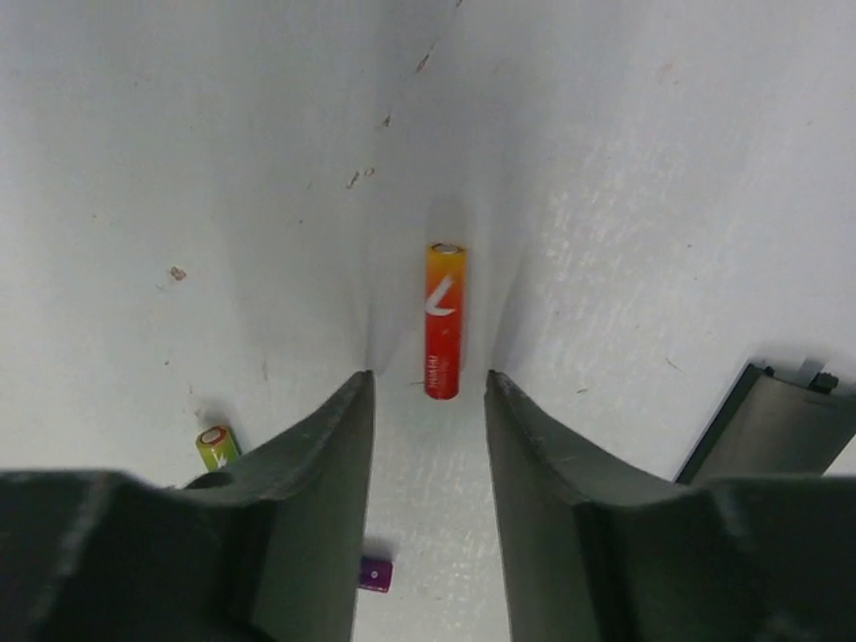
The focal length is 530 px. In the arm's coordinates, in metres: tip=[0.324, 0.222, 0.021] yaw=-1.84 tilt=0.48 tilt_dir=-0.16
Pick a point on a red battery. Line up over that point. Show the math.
Red battery: at (444, 321)
Spot straight below the gripper: (429, 383)
Error right in the picture: about 0.004 m
Error up in the picture: about 0.022 m
Picture right, in the arm's axes = (cos(yaw), sin(yaw)) = (cos(-1.84), sin(-1.84)) = (-0.266, -0.964)
Picture up, in the arm's axes = (-sin(yaw), cos(yaw)) = (0.964, -0.266)
Move = error right * picture right + error up * picture up = 0.004 * (-0.266, -0.964) + 0.022 * (0.964, -0.266) = (0.020, -0.010) m
Goal = tip + move = (0.324, 0.222) + (0.020, -0.010) = (0.344, 0.212) m
Distance to move = sqrt(0.020^2 + (-0.010)^2) = 0.022 m
Lined up before the move (within 0.02 m)? 0.022 >= 0.02, so no
